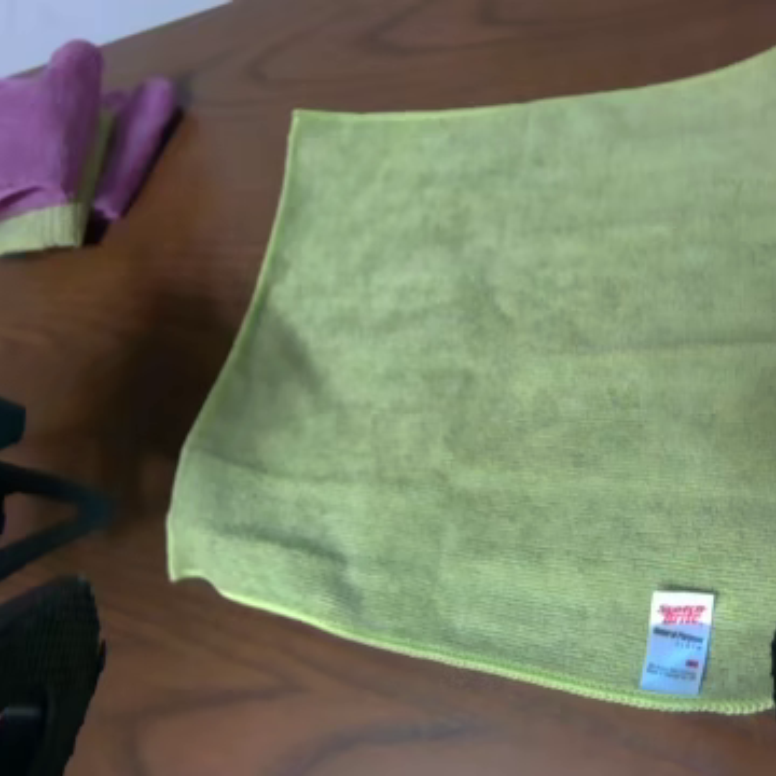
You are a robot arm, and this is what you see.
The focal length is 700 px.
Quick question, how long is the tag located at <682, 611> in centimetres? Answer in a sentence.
That's around 3.4 centimetres.

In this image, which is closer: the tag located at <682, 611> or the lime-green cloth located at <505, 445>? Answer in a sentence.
The closer one is the tag.

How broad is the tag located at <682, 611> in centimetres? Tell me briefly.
Just about 2.0 centimetres.

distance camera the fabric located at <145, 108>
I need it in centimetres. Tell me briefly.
About 55.2 centimetres from the camera.

